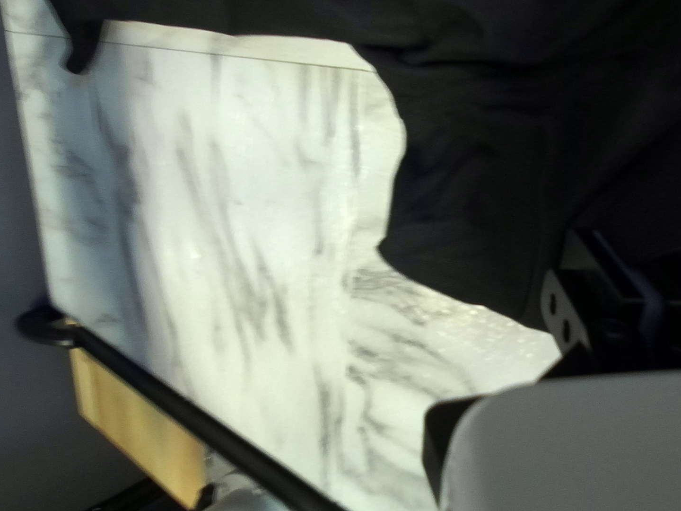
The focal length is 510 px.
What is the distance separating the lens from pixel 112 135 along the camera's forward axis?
1.566 feet

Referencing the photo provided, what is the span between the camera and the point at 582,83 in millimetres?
197

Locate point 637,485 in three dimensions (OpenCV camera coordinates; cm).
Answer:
(3.8, 2.9, 6.3)

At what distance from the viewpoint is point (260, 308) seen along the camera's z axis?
0.397m

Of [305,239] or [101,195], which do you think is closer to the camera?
[305,239]

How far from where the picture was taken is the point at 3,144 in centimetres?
60.6

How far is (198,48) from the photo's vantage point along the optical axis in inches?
14.71

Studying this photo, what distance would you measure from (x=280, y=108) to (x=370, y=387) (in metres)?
0.188

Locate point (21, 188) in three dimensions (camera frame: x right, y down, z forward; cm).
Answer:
(-36.0, -7.6, 62.6)

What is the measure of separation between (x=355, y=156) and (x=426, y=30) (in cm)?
9.2

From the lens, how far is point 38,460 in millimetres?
734

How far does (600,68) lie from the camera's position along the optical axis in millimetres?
192

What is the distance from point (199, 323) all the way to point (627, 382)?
0.417 metres

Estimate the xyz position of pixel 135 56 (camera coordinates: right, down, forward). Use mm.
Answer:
(-159, -155, 426)

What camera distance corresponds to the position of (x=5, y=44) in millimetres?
580

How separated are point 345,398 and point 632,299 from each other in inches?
10.50

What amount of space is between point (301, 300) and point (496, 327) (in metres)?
0.146

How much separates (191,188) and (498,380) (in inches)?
10.85

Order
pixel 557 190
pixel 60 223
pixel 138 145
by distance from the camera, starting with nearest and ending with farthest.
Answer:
pixel 557 190 → pixel 138 145 → pixel 60 223

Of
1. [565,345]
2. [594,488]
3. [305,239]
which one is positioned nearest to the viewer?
[594,488]

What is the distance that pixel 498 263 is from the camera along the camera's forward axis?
0.771ft

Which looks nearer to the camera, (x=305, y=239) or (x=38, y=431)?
(x=305, y=239)
